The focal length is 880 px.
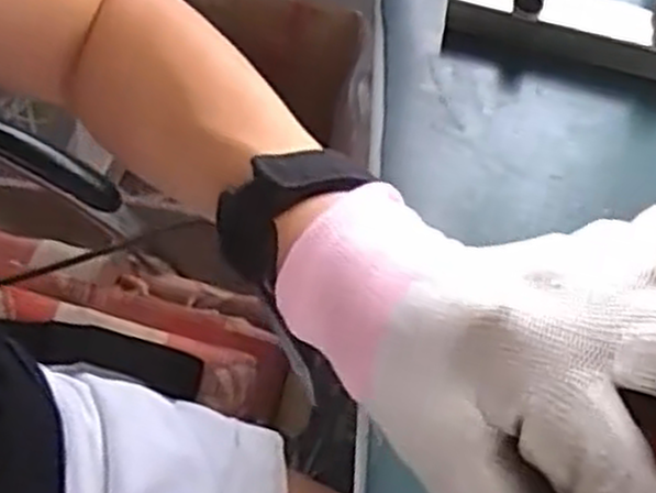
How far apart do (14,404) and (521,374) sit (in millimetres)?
317

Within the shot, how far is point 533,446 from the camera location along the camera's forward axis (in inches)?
7.69

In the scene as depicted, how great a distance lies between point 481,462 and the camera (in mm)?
224

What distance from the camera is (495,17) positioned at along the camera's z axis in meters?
0.546

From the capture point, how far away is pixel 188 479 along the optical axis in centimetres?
52.0

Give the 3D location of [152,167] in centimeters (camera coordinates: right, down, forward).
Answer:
(-7.2, -3.2, 36.1)

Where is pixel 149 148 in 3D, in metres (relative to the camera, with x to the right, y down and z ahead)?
(-0.072, -0.040, 0.360)

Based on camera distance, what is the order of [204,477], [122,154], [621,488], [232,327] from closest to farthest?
1. [621,488]
2. [122,154]
3. [204,477]
4. [232,327]

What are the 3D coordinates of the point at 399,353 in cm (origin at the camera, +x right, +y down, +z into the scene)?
(1.9, 2.8, 23.5)

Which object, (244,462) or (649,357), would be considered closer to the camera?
(649,357)

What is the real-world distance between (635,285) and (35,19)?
0.259m

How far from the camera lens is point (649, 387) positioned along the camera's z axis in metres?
0.197

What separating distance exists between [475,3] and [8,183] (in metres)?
0.530

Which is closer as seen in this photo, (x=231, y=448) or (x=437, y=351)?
(x=437, y=351)

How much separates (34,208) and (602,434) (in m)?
0.780

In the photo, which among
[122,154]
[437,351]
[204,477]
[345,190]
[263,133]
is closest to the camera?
[437,351]

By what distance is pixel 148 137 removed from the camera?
357 mm

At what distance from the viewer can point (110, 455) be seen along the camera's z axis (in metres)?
0.525

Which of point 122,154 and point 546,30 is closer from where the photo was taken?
point 122,154

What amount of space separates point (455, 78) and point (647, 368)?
1.218 feet

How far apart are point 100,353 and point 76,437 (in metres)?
0.083

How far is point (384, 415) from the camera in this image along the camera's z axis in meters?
0.246

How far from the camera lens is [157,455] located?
0.529 metres
